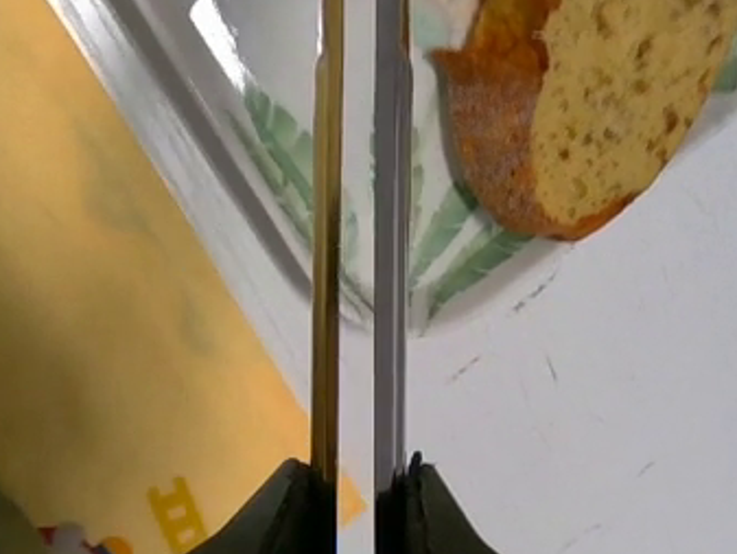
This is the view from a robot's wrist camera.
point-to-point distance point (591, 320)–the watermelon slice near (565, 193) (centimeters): Not in view.
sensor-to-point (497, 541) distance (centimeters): 32.9
